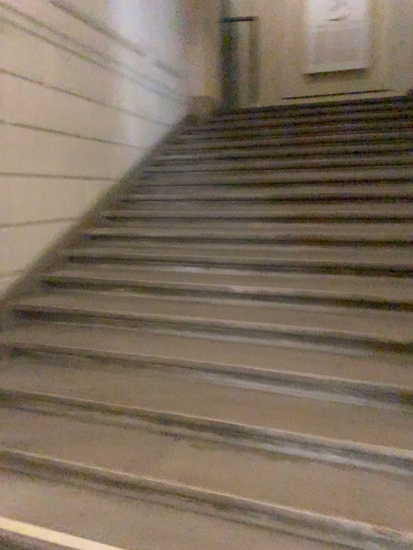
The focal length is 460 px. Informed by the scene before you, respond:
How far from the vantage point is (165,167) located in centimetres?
491

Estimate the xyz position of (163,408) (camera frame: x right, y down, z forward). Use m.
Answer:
(-0.22, 0.66, 2.26)

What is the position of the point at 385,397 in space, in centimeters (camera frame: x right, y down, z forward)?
(85, 59, 220)

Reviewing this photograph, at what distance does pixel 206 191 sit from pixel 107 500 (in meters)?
2.89

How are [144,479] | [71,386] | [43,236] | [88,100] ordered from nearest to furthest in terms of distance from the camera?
1. [144,479]
2. [71,386]
3. [43,236]
4. [88,100]

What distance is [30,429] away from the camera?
7.49 ft

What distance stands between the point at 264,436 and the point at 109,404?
80cm

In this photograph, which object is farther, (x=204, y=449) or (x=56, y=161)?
(x=56, y=161)

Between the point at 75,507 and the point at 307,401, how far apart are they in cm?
113

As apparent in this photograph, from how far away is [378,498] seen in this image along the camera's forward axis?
5.77 ft

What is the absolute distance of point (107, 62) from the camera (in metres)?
4.39

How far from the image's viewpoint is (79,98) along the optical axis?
3.95 metres

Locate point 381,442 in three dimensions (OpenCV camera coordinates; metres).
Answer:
(0.72, 0.70, 1.91)

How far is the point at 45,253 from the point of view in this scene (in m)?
3.54

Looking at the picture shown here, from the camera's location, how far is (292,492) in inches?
70.9

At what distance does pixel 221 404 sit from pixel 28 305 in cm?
149

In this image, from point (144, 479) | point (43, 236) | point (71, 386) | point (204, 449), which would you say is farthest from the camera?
point (43, 236)

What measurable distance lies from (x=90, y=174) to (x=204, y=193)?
1.04 m

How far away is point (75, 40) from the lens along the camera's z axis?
3.88 metres

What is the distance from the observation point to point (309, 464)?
6.48 ft

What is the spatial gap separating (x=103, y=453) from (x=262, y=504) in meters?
0.76

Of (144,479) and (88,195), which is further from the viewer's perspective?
(88,195)
